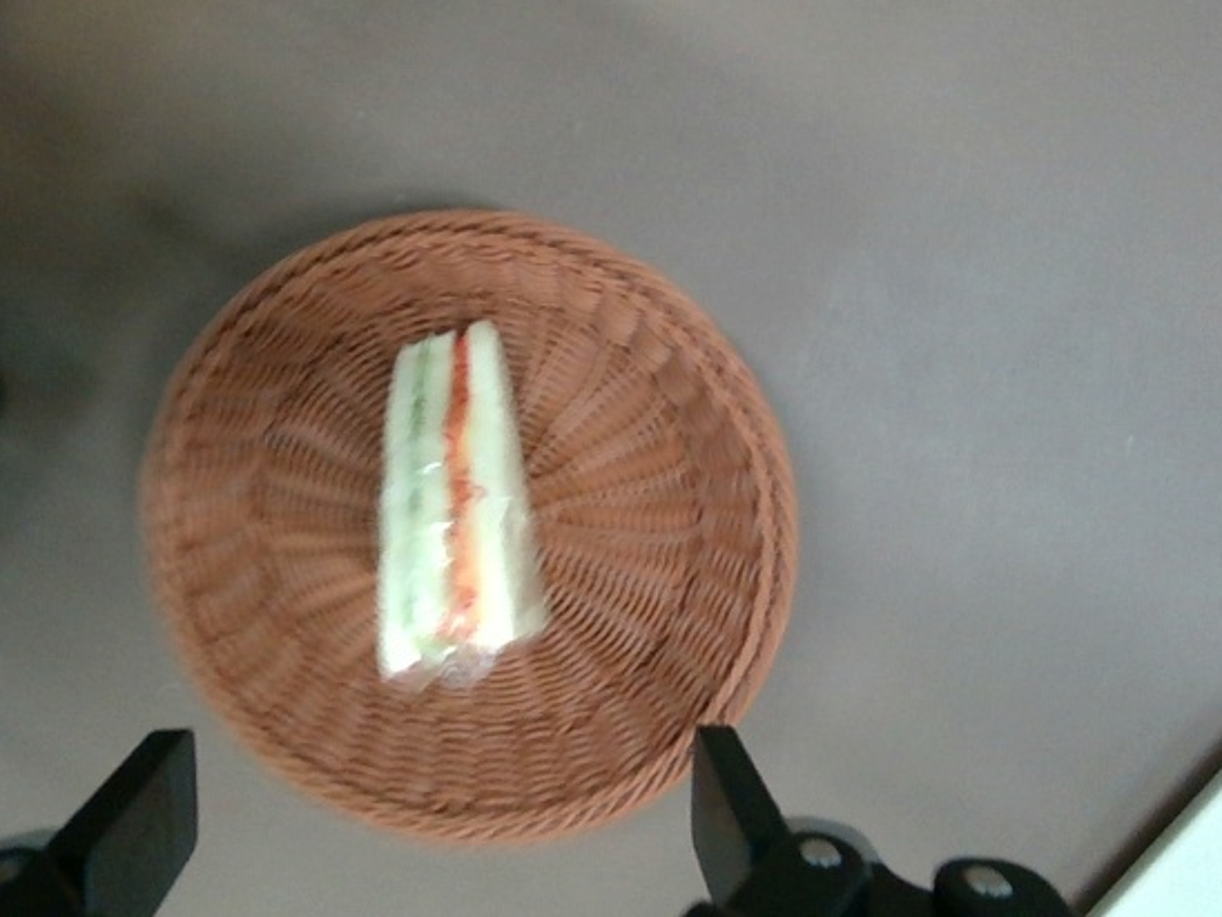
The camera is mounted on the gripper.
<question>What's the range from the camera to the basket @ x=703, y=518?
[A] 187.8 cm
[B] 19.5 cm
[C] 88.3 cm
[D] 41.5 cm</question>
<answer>D</answer>
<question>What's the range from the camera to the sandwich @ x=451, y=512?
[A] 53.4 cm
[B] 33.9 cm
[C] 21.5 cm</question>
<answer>B</answer>
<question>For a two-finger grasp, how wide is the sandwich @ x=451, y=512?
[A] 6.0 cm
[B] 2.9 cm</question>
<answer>A</answer>
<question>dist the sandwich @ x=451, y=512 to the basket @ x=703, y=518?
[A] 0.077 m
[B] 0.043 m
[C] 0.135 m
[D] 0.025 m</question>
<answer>C</answer>
